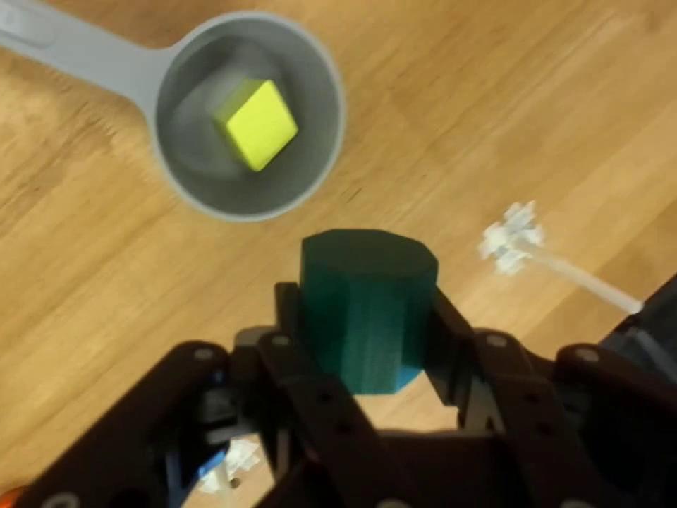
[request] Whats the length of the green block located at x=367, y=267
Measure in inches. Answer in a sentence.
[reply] Lengthwise, the green block located at x=367, y=267 comes in at around 2.0 inches.
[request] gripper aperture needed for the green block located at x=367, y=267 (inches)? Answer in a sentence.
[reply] The green block located at x=367, y=267 measures 1.4 inches across.
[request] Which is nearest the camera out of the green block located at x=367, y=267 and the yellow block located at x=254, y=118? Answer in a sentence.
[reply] Of the green block located at x=367, y=267 and the yellow block located at x=254, y=118, the lower depth value goes to the green block.
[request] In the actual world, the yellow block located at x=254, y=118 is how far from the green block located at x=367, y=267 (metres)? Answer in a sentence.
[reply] The segment joining the yellow block located at x=254, y=118 and the green block located at x=367, y=267 has a length of 0.126 metres.
